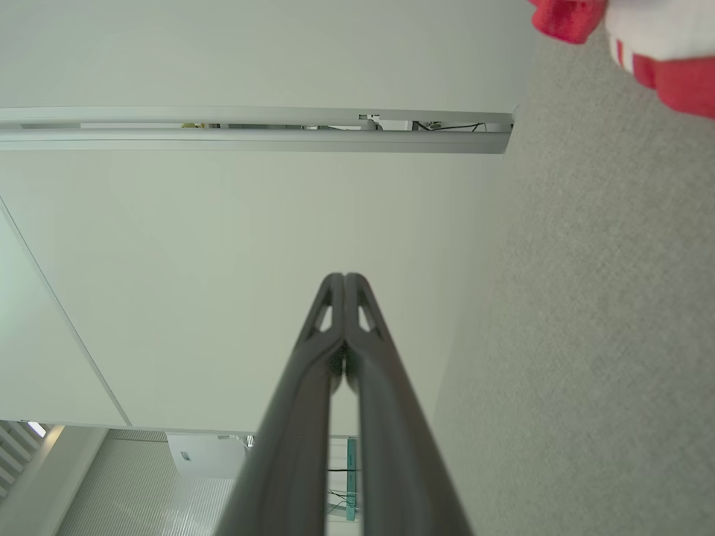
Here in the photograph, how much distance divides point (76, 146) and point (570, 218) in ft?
2.779

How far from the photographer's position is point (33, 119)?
2.204 feet

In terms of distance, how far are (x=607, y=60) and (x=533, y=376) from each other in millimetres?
208

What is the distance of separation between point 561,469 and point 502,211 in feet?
0.725

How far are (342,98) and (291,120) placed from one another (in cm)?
10.1

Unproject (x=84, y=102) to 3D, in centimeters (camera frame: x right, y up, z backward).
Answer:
(-50.6, 30.8, -65.0)

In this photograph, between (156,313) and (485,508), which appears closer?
(485,508)

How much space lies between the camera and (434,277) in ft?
2.730

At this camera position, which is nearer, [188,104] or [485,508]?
[485,508]

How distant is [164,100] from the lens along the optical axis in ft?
2.108

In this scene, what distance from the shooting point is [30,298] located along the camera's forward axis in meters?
0.953

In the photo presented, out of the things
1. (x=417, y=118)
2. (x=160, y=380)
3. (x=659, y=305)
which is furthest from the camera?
(x=160, y=380)

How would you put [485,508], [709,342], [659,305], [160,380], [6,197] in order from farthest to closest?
1. [160,380]
2. [6,197]
3. [485,508]
4. [659,305]
5. [709,342]

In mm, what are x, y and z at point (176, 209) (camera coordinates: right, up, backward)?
(-384, 125, -768)

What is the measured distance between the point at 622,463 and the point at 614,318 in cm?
7.1

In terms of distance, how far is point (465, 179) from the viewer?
0.691 meters

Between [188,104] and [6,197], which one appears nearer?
[188,104]

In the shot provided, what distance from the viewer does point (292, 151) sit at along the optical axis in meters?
0.679

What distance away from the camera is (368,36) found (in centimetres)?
56.5

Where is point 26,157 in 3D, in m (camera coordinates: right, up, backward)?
(-0.678, 0.227, -0.711)

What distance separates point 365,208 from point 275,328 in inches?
16.70

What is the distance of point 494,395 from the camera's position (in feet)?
1.148

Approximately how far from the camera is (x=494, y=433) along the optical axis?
343mm
